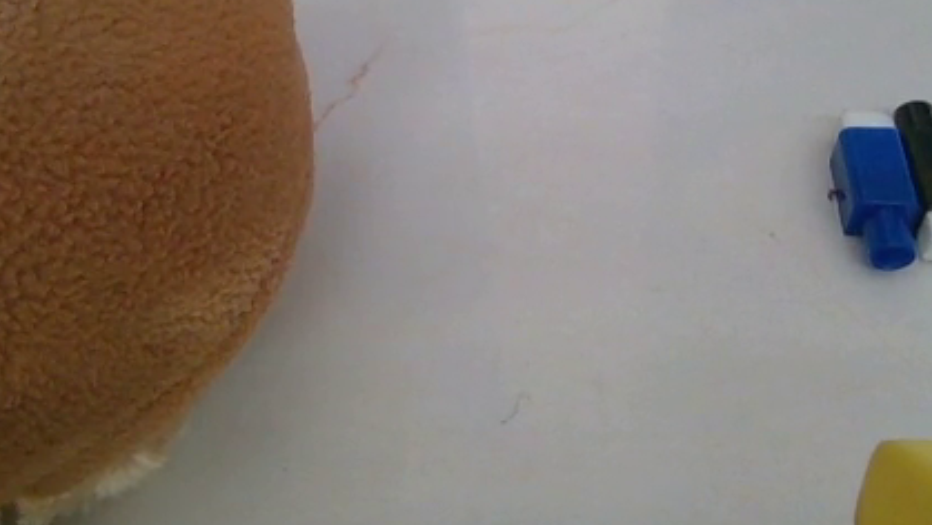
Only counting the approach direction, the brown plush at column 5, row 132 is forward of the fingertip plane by 0.04 meters.
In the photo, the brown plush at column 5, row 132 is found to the left of the gripper.
